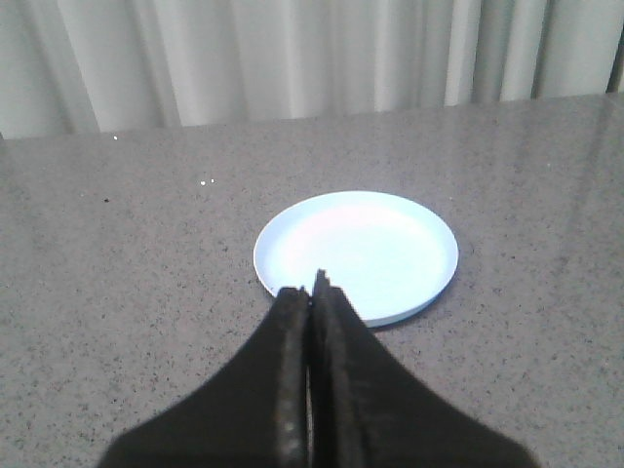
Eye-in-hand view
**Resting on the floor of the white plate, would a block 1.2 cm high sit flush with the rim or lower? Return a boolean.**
True

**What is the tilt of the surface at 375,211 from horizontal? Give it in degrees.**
30

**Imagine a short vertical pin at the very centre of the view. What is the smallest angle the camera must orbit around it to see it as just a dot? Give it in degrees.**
53

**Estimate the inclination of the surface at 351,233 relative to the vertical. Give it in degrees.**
88

